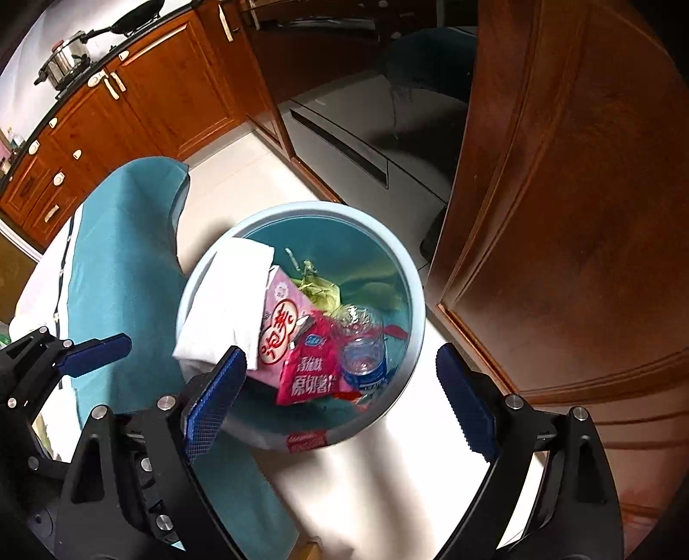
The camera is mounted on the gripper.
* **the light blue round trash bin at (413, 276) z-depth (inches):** 8.3
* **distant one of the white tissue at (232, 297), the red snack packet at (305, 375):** red snack packet
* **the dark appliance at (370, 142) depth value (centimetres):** 36.0
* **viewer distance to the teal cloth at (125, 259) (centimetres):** 23.2
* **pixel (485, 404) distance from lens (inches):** 2.7
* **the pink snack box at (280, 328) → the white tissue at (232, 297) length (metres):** 0.064
